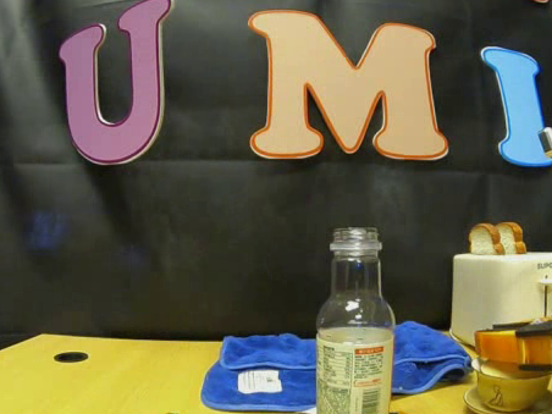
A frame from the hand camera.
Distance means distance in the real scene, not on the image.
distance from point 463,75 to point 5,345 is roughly 98.9cm
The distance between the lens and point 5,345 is 53.5cm.
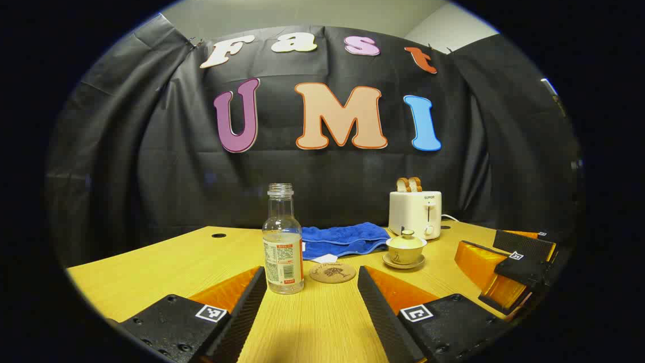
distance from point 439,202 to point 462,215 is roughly 33.3cm
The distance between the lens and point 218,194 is 65.2cm.
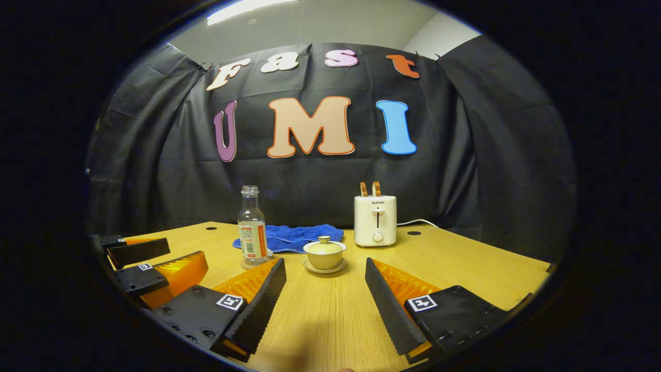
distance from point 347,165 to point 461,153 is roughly 57.8cm
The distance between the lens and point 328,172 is 68.2cm.
